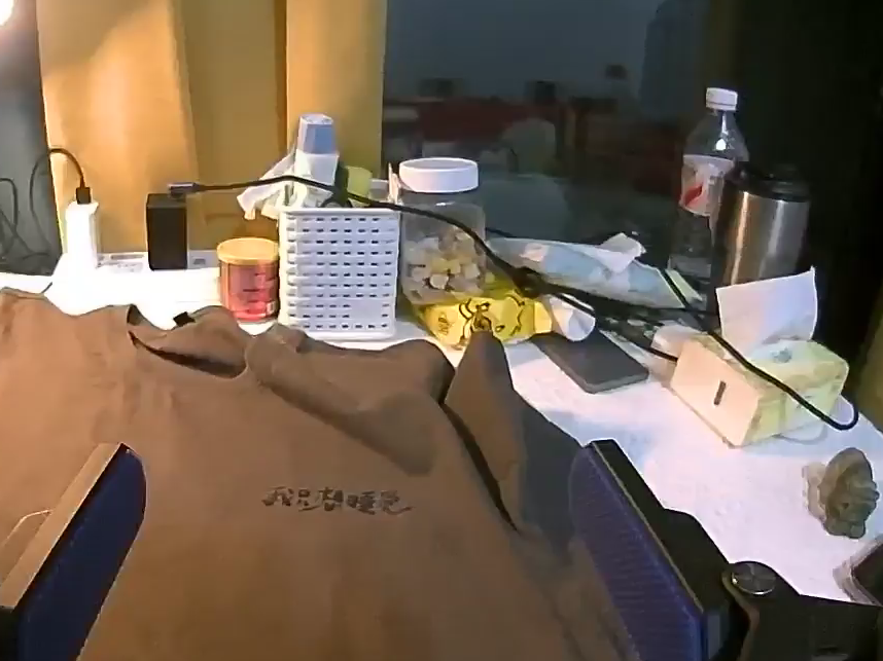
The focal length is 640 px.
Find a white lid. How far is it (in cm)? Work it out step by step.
Position in the image: (424, 175)
Opposite edges: (398, 175), (479, 175)
Span in pixels = 479 − 398 = 81 px
Physical span ≈ 6.4 cm
Depth = focal length × physical span / span in pixels = 640 × 6.4 / 81 = 50.6 cm
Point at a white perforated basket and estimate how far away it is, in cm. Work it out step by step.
Position in the image: (339, 258)
Opposite edges: (279, 272), (397, 274)
Span in pixels = √((397 − 279)² + (274 − 272)²) = 118 px
Physical span ≈ 9.4 cm
Depth = focal length × physical span / span in pixels = 640 × 9.4 / 118 = 51.0 cm
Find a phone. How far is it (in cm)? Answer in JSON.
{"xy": [596, 361], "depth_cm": 48.1}
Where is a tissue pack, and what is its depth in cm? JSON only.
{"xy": [738, 402], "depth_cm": 37.4}
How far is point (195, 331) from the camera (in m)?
0.469
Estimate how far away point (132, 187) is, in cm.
58.1
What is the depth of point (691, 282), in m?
0.544
